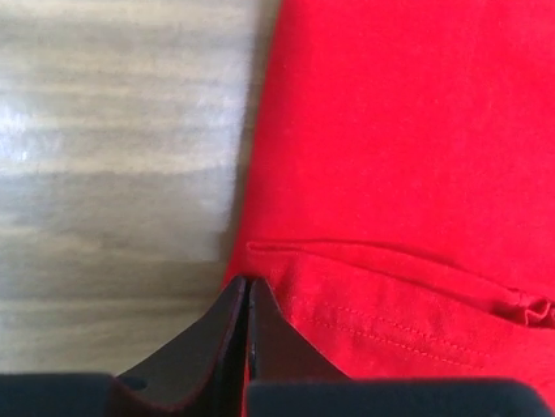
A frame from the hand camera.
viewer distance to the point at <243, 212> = 6.1 in.
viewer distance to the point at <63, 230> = 5.5 in.
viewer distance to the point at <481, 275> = 7.2 in.
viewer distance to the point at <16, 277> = 5.4 in.
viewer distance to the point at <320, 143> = 6.1 in.
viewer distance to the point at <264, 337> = 3.8 in.
